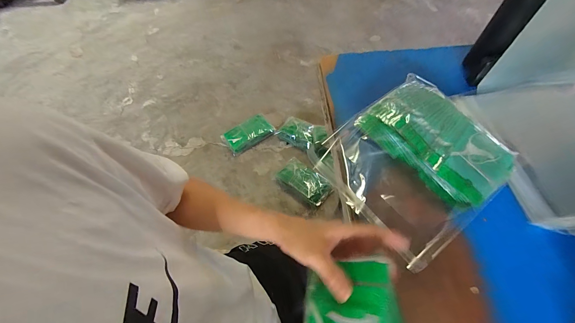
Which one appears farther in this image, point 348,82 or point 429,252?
point 348,82

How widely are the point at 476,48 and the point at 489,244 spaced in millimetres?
456

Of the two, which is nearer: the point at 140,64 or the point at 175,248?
the point at 175,248

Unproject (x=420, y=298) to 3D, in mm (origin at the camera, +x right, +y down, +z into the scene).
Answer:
(198, 205, 378)

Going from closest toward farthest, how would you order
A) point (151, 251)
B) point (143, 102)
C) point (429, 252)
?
point (151, 251) → point (429, 252) → point (143, 102)

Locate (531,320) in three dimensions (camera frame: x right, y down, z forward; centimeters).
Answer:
(36.7, 24.0, 38.1)

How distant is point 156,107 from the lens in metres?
1.721

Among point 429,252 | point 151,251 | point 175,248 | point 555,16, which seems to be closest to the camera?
point 151,251

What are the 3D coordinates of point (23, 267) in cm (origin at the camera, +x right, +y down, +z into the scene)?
(-17.7, 7.1, 16.9)

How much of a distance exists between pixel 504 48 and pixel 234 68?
1.579 metres

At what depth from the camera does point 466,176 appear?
0.439 m

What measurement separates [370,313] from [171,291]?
213 millimetres

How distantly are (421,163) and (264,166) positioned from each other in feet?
3.325

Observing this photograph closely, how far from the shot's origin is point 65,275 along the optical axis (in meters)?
0.188

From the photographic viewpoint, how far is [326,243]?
31.8 cm

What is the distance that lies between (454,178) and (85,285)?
51.5 cm

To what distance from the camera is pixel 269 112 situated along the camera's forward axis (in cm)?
160.7

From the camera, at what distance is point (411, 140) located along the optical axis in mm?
467

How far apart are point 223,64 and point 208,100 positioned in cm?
30.5

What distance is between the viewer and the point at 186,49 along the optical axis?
74.12 inches

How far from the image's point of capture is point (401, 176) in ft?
1.609

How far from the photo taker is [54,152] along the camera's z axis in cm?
21.1

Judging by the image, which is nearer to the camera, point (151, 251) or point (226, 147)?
point (151, 251)
